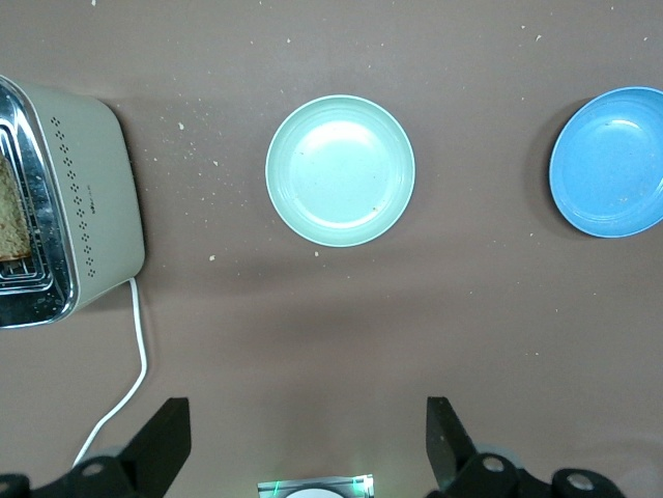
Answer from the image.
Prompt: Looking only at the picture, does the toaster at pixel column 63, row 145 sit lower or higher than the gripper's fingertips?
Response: Higher.

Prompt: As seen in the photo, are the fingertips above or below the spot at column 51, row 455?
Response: Above.

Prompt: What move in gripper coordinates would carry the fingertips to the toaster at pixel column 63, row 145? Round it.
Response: Left 0.26 m, up 0.15 m and forward 0.25 m.

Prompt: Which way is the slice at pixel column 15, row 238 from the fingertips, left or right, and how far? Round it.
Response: Left 0.30 m.

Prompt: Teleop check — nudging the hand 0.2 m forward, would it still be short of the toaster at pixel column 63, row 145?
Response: Yes.

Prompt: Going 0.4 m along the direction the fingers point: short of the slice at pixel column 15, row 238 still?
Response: No.

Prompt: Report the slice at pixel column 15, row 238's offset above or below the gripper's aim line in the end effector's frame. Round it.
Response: Up 0.06 m.

